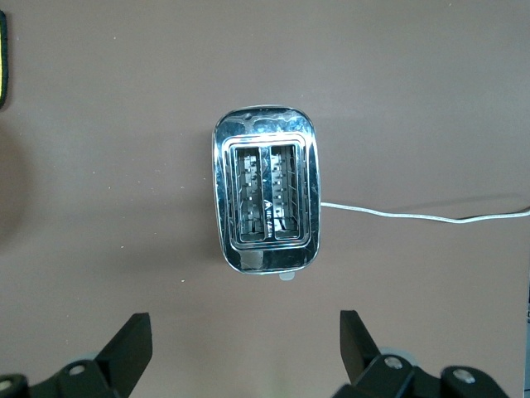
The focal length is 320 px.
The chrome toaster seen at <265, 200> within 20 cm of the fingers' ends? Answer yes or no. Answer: no
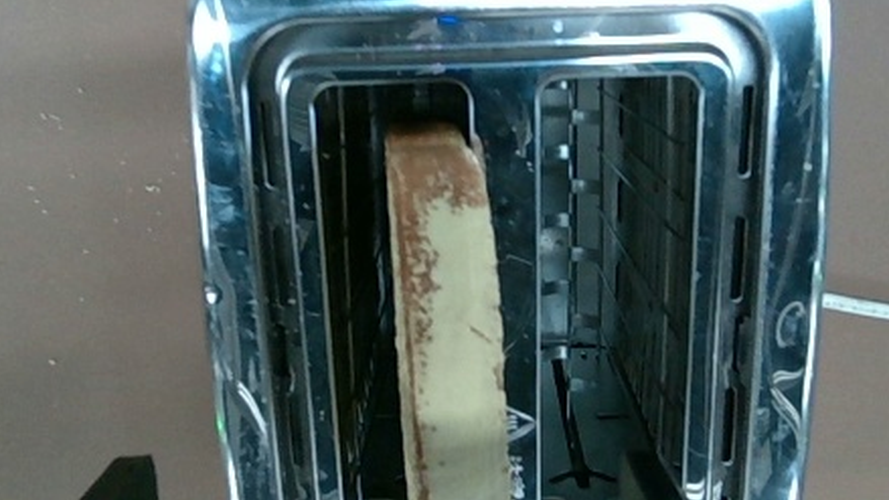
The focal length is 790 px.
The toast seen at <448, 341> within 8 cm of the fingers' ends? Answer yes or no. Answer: yes
